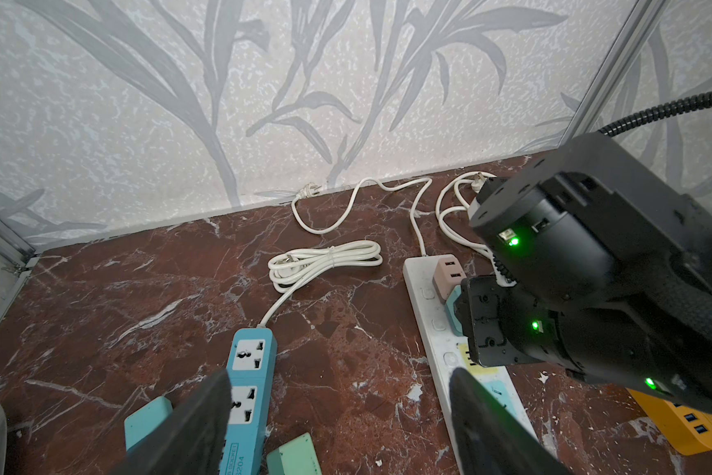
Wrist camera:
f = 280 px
1. Would light from a torch held at the white power strip at pixel <446, 347> have to travel right or left across the picture to reach the blue power strip at pixel <252, 354>?
a) left
b) right
a
2. Sweeping the blue power strip at pixel <252, 354> closer to the white power strip at pixel <446, 347>: fingers go on which side of the blue power strip at pixel <252, 354>, right or left, in the camera view?
a) left
b) right
a
